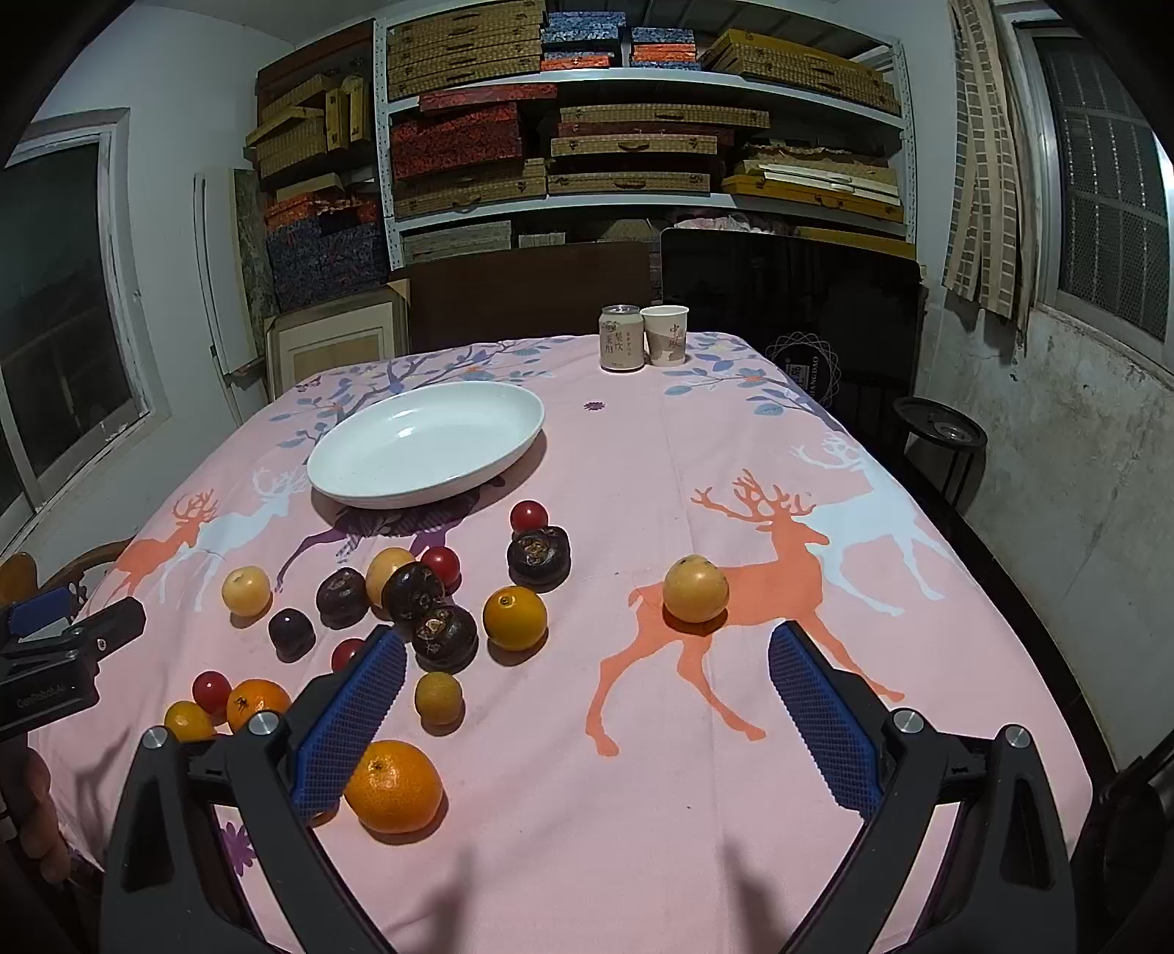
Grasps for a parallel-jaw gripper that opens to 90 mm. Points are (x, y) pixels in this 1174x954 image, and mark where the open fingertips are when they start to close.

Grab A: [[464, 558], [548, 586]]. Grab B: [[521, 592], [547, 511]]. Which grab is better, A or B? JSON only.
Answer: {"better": "B", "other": "slips"}

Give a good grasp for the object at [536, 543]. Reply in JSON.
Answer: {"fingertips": [[497, 550], [584, 544]]}

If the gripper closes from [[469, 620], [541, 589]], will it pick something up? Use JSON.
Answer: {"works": false, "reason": "slips"}

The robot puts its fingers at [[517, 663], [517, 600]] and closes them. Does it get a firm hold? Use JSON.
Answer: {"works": true}

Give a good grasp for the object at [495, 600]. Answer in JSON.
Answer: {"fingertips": [[478, 602], [563, 660]]}

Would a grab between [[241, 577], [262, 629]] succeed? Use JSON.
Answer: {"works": true}

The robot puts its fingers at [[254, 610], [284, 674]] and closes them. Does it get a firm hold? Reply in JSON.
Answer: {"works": false, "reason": "finger_hits_object"}

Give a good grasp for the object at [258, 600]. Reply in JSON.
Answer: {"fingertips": [[223, 624], [282, 578]]}

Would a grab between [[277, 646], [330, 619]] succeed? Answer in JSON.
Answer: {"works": false, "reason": "blocked"}

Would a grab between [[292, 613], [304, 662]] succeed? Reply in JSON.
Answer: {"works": true}

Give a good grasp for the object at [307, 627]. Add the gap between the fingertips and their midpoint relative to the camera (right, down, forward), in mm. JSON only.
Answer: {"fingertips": [[266, 642], [322, 634]], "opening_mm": 50, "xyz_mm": [-205, 95, 252]}

